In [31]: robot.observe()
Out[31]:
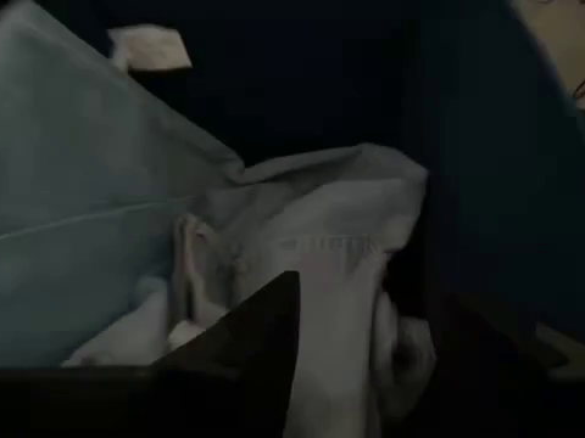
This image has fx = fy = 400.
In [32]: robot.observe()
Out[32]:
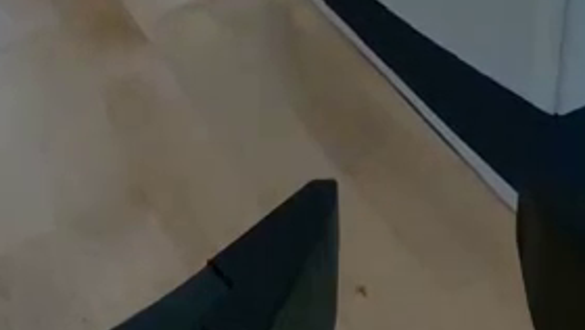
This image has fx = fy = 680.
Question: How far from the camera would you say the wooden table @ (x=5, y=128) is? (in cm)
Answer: about 40.8 centimetres

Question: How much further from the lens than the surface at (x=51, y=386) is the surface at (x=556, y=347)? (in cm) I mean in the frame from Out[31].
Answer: about 2.5 centimetres

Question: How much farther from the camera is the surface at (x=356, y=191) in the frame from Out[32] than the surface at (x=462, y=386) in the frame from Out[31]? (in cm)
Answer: 24.8 centimetres

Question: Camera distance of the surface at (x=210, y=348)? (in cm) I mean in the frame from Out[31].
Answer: about 6.7 centimetres

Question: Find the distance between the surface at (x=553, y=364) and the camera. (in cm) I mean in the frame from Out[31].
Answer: about 5.7 centimetres

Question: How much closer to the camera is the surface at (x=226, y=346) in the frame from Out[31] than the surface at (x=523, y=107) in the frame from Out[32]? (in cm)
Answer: 16.7 centimetres

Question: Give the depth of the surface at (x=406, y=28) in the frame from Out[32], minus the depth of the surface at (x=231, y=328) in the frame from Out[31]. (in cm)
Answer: 22.0 centimetres

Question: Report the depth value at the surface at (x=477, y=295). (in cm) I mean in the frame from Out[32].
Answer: about 28.0 centimetres

